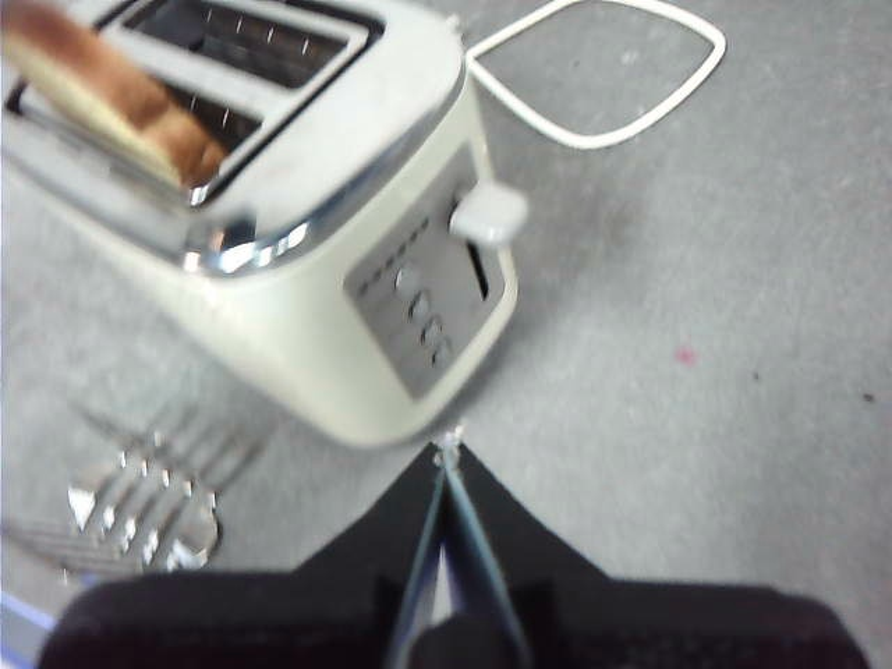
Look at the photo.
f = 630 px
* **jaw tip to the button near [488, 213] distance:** 14.5cm
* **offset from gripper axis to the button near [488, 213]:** 1.3cm to the right / 2.5cm up
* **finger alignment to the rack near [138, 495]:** 19.2cm to the left / 15.8cm down
